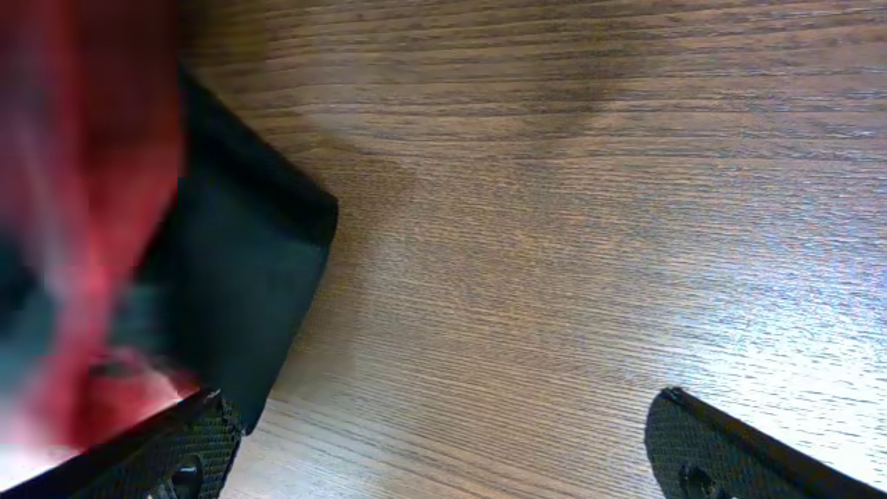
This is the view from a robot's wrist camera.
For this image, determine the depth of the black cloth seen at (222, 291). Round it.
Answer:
Approximately 0.19 m
